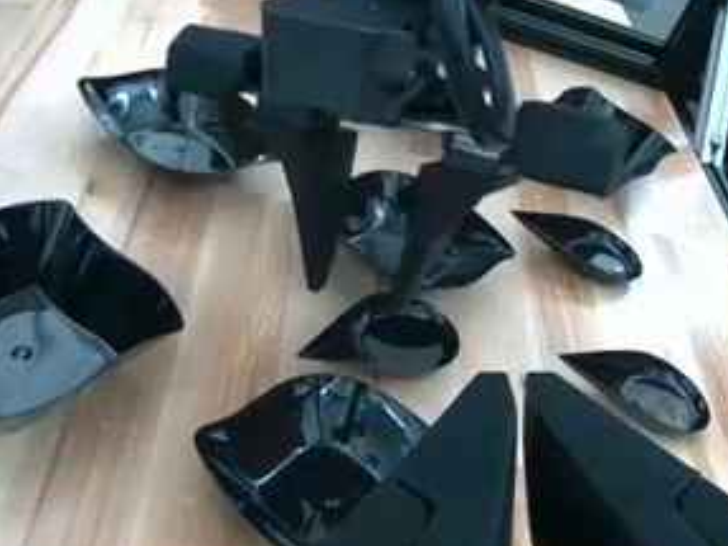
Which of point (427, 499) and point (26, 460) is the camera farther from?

The farther one is point (26, 460).

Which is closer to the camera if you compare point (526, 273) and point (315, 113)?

I'd say point (315, 113).

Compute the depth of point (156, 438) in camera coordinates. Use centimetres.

32.9 centimetres from the camera.

